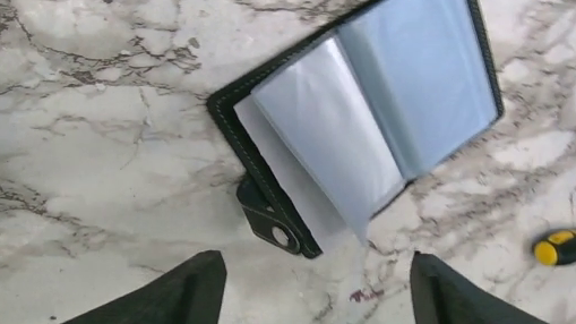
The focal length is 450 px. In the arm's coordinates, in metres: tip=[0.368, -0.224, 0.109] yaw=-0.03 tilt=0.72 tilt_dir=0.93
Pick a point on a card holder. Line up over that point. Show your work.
Card holder: at (273, 100)
Spot straight below the gripper: (257, 209)
Error right in the picture ≈ 0.015 m
Error up in the picture ≈ 0.048 m
Picture right, in the arm's axes = (cos(yaw), sin(yaw)) = (cos(-0.03), sin(-0.03)) = (1.000, -0.030)
Picture up, in the arm's axes = (-sin(yaw), cos(yaw)) = (0.030, 1.000)
Move = error right · picture right + error up · picture up = 0.015 · (1.000, -0.030) + 0.048 · (0.030, 1.000) = (0.016, 0.048) m
Target = tip + move = (0.368, -0.224) + (0.016, 0.048) = (0.384, -0.176) m
Length of the move = √(0.016² + 0.048²) = 0.051 m
Lined up before moving (within 0.02 m)? 0.051 ≥ 0.02, so no
